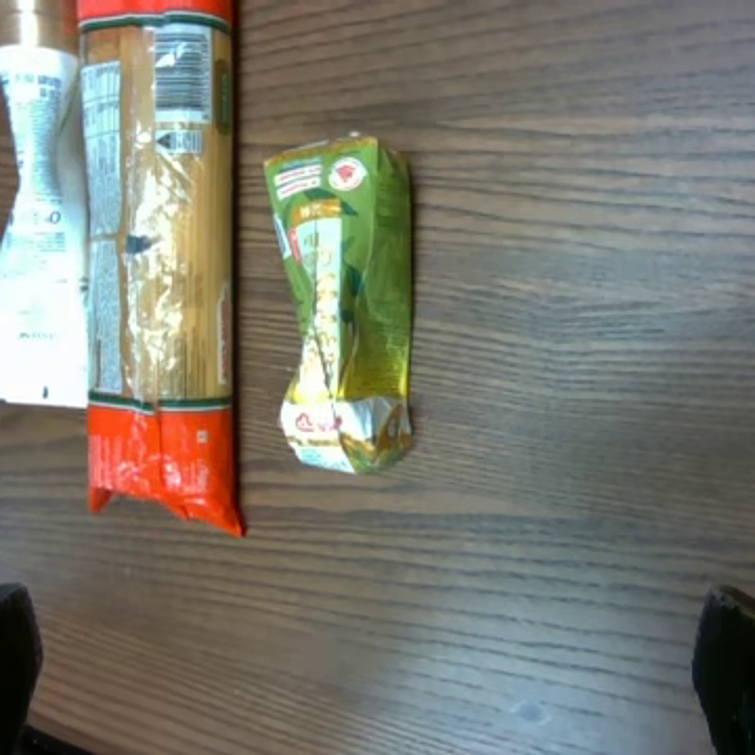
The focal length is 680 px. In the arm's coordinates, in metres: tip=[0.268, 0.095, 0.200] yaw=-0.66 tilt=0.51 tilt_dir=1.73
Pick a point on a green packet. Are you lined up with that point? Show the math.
Green packet: at (338, 181)
Where the gripper would land: (552, 418)
Gap right in the picture ≈ -0.081 m
Gap up in the picture ≈ 0.096 m
Picture right, in the arm's axes = (cos(yaw), sin(yaw)) = (cos(-0.66), sin(-0.66)) = (0.790, -0.613)
Picture up, in the arm's axes = (-sin(yaw), cos(yaw)) = (0.613, 0.790)
Move = gap right · picture right + gap up · picture up = -0.081 · (0.790, -0.613) + 0.096 · (0.613, 0.790) = (-0.005, 0.125) m
Goal = tip + move = (0.268, 0.095) + (-0.005, 0.125) = (0.263, 0.220) m
Distance to move = √((-0.005)² + 0.125²) = 0.125 m
Lined up (within 0.02 m)? 0.125 ≥ 0.02, so no
